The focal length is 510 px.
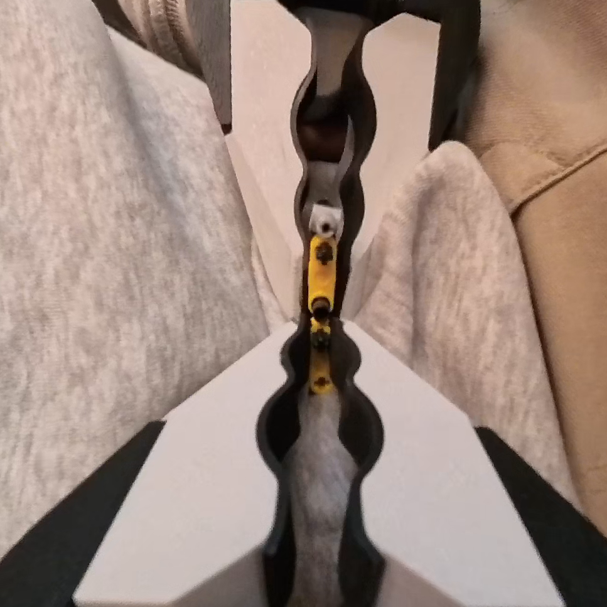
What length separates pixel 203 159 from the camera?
19.4 centimetres

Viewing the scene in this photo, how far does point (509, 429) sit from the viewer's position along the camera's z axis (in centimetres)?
12.0

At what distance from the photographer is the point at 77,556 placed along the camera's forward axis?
6.6 centimetres

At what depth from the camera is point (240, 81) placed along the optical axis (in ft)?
0.509

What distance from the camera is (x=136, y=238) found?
6.34 inches

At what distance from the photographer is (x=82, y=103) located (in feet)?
0.590
